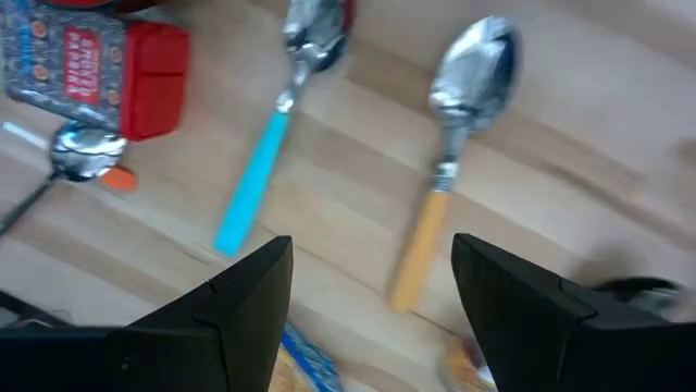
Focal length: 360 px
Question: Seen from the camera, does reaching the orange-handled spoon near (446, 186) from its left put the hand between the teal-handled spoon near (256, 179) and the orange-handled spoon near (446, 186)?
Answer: Yes.

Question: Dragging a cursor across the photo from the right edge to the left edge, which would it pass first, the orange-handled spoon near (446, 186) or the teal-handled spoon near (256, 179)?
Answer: The orange-handled spoon.

